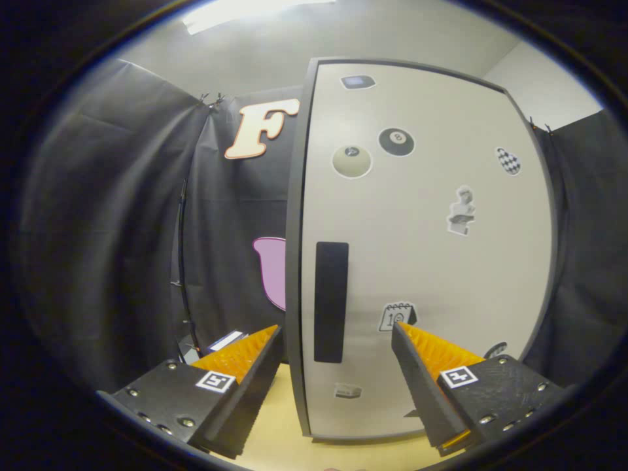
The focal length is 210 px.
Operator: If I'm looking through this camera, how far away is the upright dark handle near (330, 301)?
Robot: 8.3 in
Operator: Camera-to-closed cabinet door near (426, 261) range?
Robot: 7.7 in
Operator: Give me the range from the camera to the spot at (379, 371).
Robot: 8.0 in
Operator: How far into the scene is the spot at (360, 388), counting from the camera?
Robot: 8.2 in
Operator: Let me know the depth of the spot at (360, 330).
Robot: 8.1 in
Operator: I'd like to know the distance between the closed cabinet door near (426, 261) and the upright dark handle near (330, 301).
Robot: 4.3 in
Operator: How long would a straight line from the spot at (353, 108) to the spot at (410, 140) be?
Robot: 3.3 in
